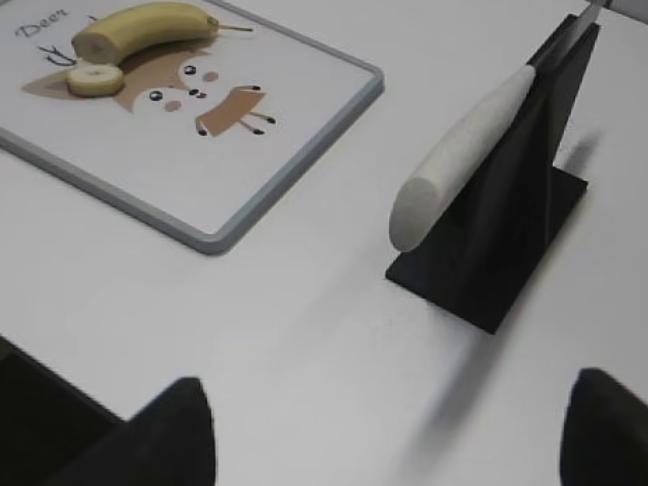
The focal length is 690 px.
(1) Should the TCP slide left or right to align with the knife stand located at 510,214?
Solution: Right.
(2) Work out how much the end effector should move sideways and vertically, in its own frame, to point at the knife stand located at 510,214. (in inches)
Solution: 3.1in right, 2.6in down.
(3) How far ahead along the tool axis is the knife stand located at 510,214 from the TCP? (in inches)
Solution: 12.2in.
